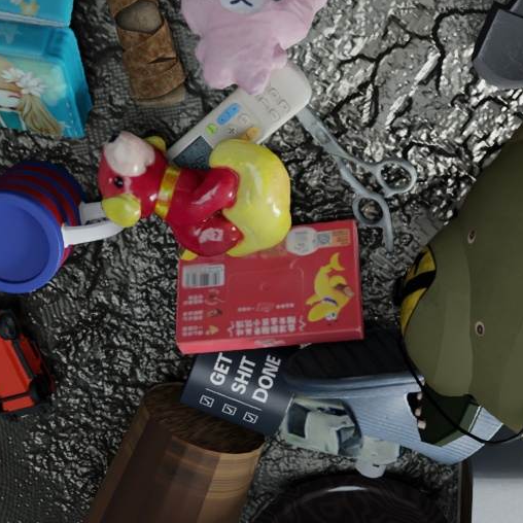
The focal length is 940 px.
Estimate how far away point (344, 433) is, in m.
0.73
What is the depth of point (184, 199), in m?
0.62
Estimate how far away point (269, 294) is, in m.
0.67
